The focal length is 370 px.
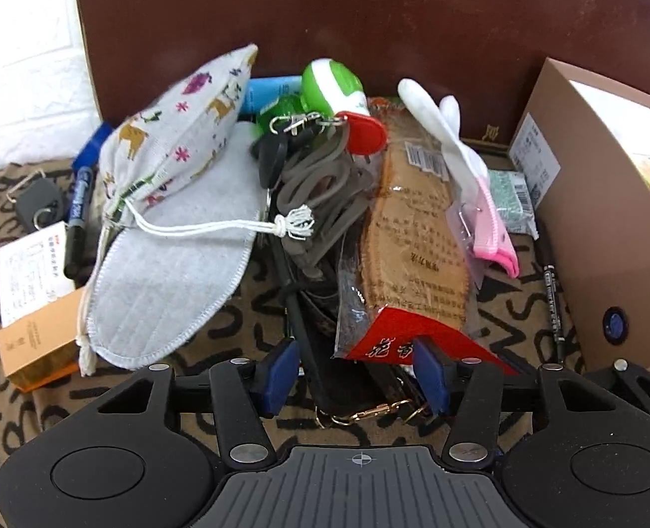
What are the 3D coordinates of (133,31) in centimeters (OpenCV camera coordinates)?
(-16.3, -18.8, 23.2)

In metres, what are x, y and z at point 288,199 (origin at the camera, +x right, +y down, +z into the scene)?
(-0.019, -0.032, 0.187)

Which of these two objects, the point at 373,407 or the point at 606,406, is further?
the point at 373,407

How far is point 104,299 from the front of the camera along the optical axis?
0.17 meters

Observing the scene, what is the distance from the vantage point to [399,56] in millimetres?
276

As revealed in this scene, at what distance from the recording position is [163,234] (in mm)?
187

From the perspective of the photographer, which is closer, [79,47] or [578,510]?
[578,510]

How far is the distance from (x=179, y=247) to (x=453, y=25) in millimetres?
271

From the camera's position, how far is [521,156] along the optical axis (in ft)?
0.89

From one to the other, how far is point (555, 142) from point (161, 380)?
27.7cm

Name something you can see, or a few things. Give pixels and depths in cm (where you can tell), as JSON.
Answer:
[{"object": "red tag", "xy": [364, 132]}, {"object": "cardboard box", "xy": [607, 236], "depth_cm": 18.1}, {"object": "red header", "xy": [411, 330]}, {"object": "orange box", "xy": [38, 346]}, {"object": "printed drawstring pouch", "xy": [179, 136], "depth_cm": 19.0}]

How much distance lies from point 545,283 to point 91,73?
41.6 cm

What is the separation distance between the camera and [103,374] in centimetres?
19.0

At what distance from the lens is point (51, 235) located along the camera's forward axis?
0.22m

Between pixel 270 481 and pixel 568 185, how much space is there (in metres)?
0.26

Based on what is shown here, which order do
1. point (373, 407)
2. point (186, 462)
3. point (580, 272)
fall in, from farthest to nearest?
point (580, 272), point (373, 407), point (186, 462)

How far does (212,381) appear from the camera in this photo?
0.298 ft

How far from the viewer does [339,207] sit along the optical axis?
0.613 ft
